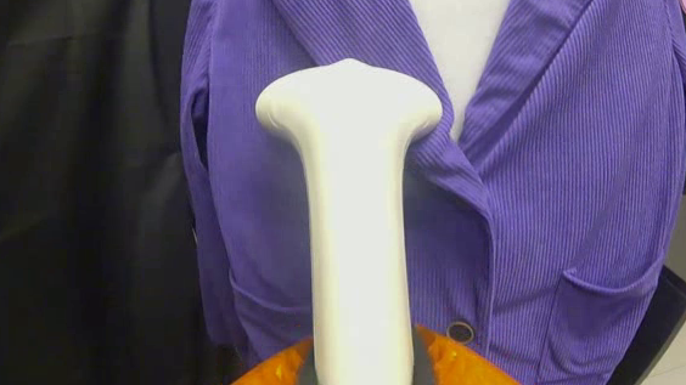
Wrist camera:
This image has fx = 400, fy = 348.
range to pixel (684,91): 9.5 inches.
pixel (253,122) distance to camera: 11.1 inches.
far object the cream garment steamer located at (353,211) vs the purple ribbed jacket located at (554,125): The purple ribbed jacket.
depth reading for pixel (389,332): 4.4 inches.
measured depth of pixel (563,38): 9.5 inches.
